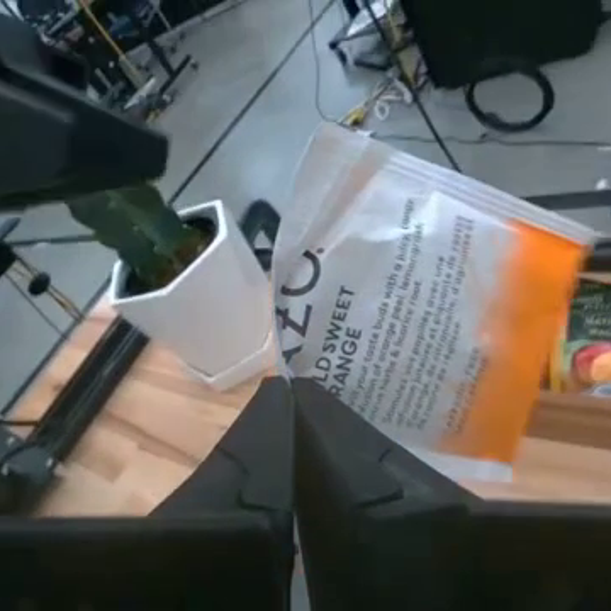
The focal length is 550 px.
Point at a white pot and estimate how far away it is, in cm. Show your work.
Position in the image: (199, 291)
Edges: (146, 335), (261, 269)
Apparent size = sqrt((261 - 146)^2 + (335 - 269)^2) = 133 px
Real size ≈ 12.6 cm
Depth = focal length * real size / apparent size = 550 * 12.6 / 133 = 52.1 cm
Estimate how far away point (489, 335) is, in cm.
11.8
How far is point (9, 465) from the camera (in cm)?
60.5
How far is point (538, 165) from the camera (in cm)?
171.2
